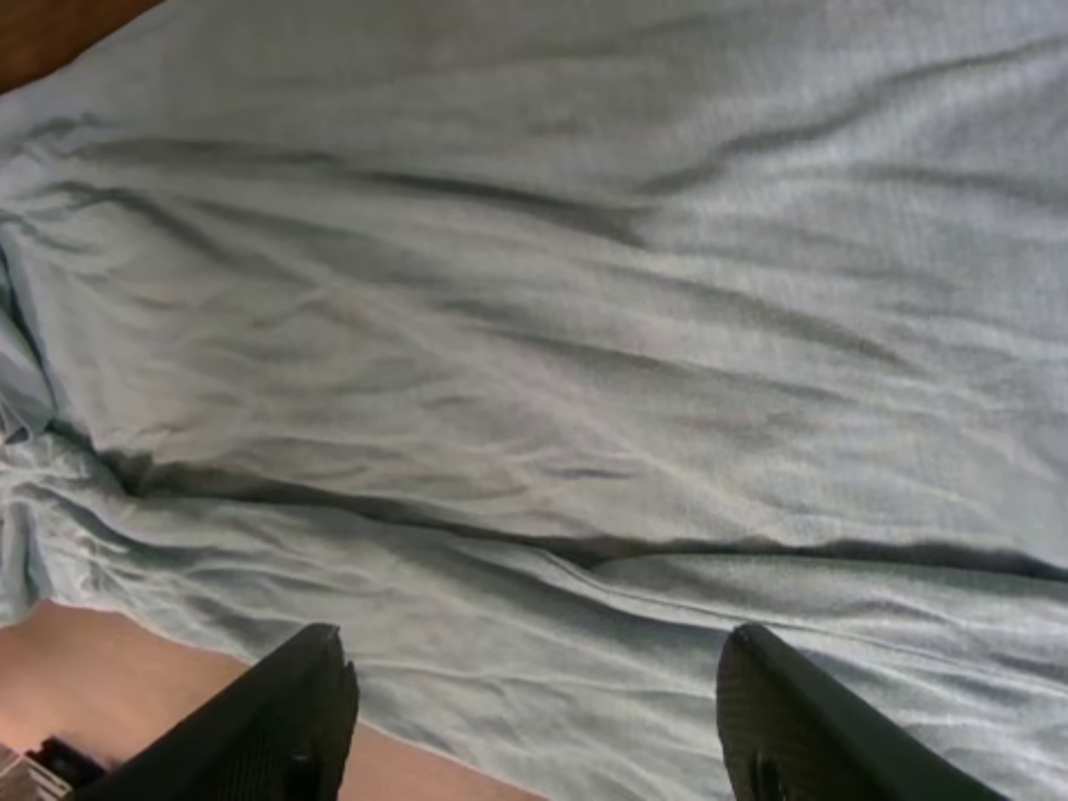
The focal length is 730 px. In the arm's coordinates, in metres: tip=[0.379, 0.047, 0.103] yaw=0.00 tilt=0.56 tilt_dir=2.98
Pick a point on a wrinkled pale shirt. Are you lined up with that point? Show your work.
Wrinkled pale shirt: at (604, 334)
Going straight down, the gripper lands at: (762, 410)
Offset right in the picture ≈ -0.045 m
Offset up in the picture ≈ 0.014 m
Picture right, in the arm's axes = (cos(yaw), sin(yaw)) = (cos(0.00), sin(0.00)) = (1.000, 0.000)
Picture up, in the arm's axes = (-sin(yaw), cos(yaw)) = (0.000, 1.000)
Move = offset right × picture right + offset up × picture up = -0.045 × (1.000, 0.000) + 0.014 × (0.000, 1.000) = (-0.045, 0.014) m
Goal = tip + move = (0.379, 0.047) + (-0.045, 0.014) = (0.334, 0.061) m
Distance to move = √((-0.045)² + 0.014²) = 0.047 m
Lined up (within 0.02 m)? 0.047 ≥ 0.02, so no
